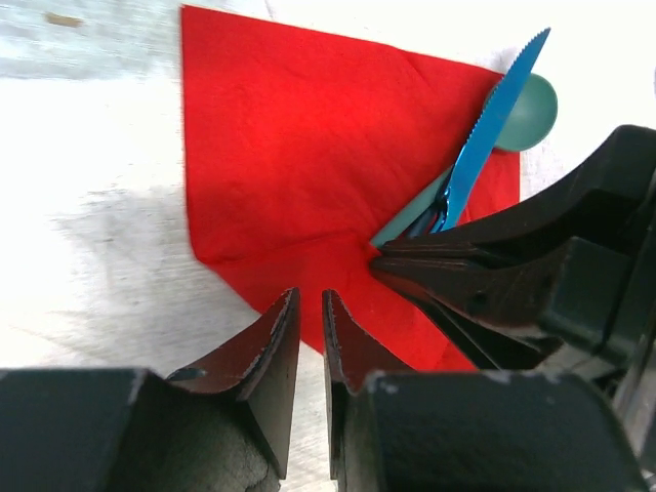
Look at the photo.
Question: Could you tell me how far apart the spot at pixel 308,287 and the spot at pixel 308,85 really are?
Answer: around 3.7in

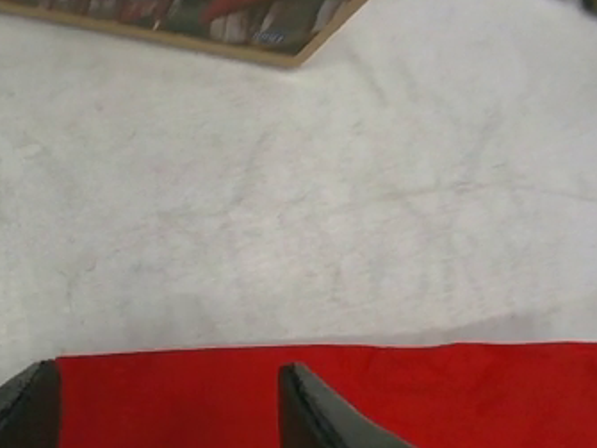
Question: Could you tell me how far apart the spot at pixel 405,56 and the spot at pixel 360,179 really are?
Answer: around 2.3in

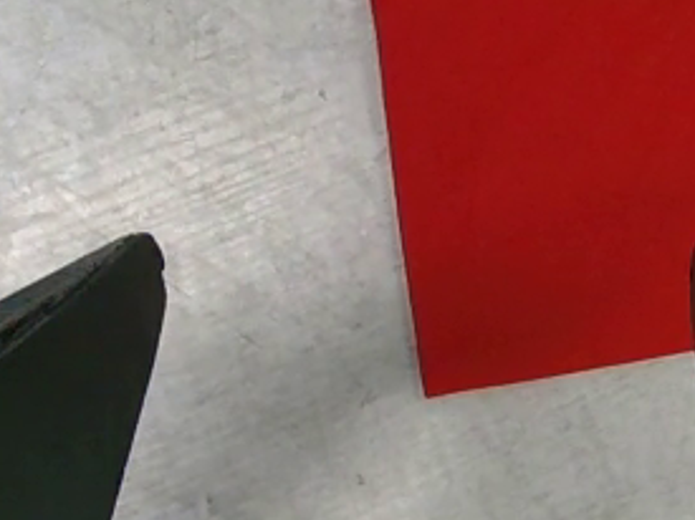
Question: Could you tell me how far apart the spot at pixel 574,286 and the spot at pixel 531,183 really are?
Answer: around 1.2in

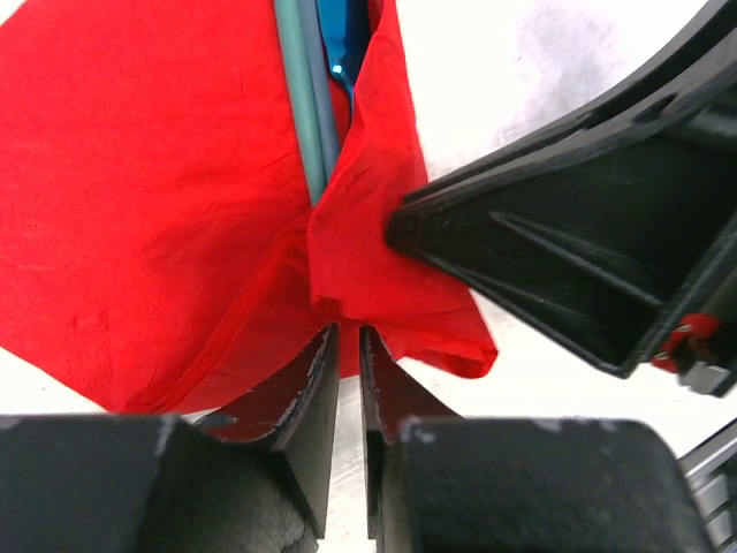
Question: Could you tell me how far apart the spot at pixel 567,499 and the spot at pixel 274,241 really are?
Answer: around 5.5in

